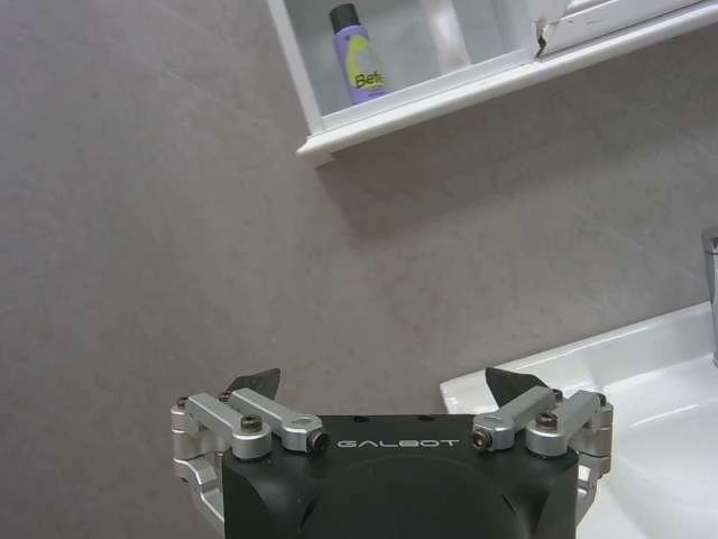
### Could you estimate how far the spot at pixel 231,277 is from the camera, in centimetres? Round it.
It's roughly 47 cm from the lens.

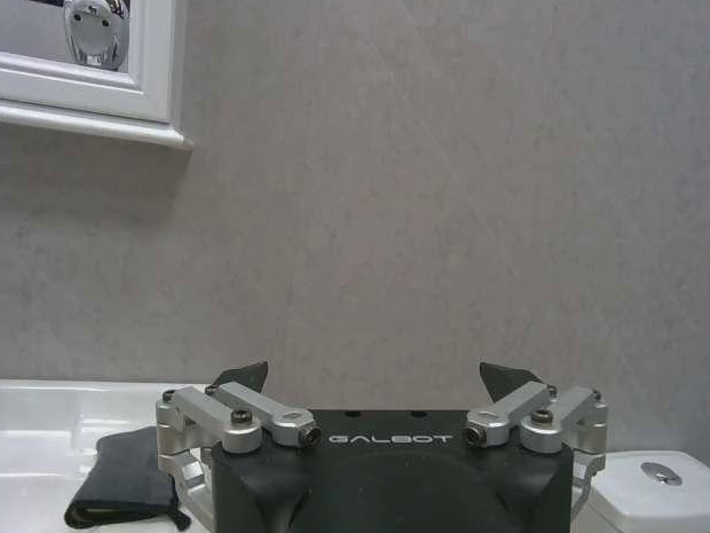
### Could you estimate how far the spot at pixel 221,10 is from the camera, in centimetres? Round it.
It's roughly 60 cm from the lens.

